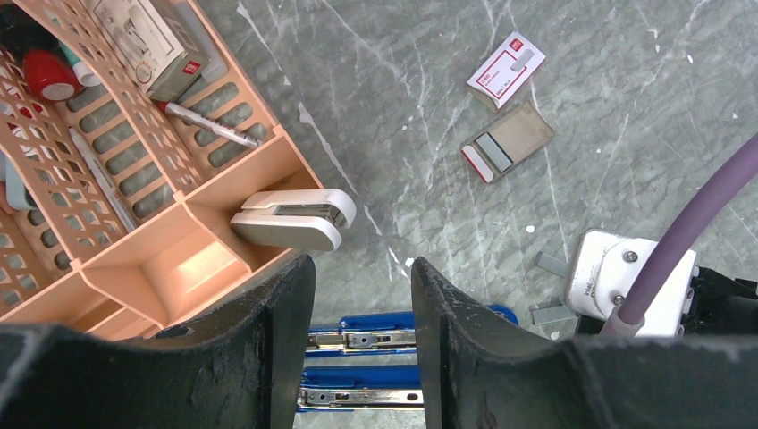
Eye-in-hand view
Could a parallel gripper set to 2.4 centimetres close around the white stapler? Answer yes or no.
no
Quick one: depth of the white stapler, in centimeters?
27.6 centimetres
